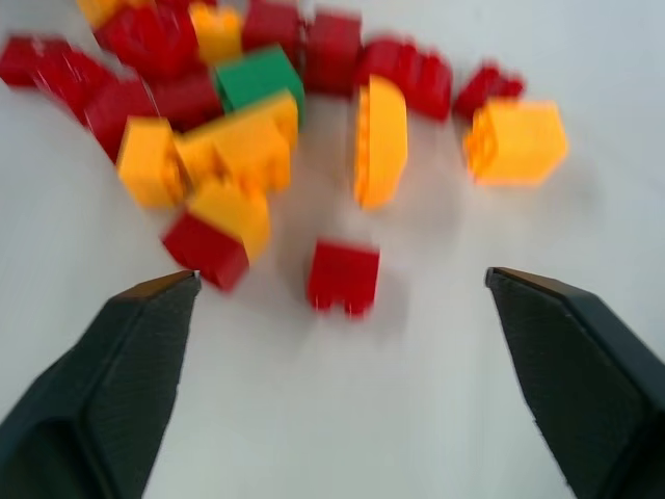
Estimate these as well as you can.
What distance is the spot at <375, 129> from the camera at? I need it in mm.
Approximately 184 millimeters.
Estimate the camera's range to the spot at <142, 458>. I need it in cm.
Roughly 7.1 centimeters.
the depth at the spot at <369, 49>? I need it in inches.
Depth: 8.3 inches.
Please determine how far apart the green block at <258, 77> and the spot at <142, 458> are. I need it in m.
I get 0.172 meters.
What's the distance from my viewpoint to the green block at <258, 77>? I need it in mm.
195 millimeters, roughly.
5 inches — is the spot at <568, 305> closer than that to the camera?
yes
